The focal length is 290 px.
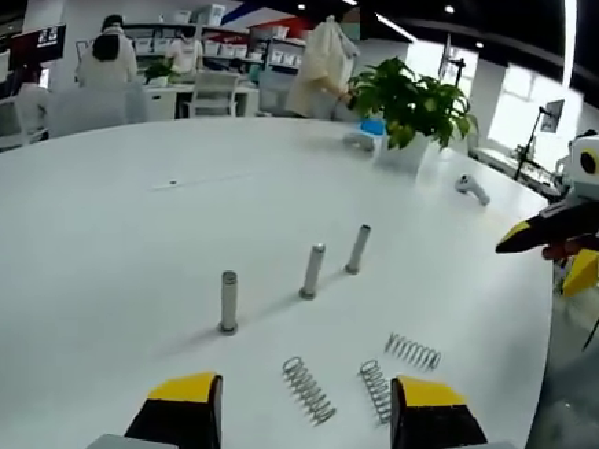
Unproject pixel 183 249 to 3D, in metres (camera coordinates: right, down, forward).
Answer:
(-0.132, 0.027, 0.311)

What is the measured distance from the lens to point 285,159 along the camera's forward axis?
2.227 feet

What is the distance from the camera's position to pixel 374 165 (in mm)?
800

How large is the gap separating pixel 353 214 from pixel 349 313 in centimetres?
23.3

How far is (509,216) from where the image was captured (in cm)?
69.7

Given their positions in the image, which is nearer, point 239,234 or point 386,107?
point 239,234

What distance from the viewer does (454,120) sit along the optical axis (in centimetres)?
72.5

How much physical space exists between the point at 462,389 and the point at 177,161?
0.61 m

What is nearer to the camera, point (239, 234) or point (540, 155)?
point (239, 234)

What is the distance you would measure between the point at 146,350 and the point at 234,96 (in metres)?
3.13

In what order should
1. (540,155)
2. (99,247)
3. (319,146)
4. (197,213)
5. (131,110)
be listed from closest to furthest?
(99,247) → (197,213) → (319,146) → (131,110) → (540,155)

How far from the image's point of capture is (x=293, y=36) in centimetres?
517.9

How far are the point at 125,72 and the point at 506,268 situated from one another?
2.61 metres

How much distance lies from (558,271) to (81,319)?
3419mm

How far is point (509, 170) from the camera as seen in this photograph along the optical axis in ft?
8.44

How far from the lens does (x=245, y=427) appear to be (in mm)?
153

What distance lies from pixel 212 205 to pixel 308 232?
5.86 inches

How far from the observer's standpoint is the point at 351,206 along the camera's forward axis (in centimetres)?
49.8

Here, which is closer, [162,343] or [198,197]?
[162,343]

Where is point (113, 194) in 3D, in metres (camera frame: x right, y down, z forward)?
(-0.301, -0.054, 0.399)

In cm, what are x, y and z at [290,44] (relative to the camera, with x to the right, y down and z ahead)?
(-20.9, -356.4, 495.2)

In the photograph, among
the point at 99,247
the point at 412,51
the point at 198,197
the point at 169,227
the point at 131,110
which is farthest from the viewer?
the point at 412,51

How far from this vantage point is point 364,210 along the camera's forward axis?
1.622 feet
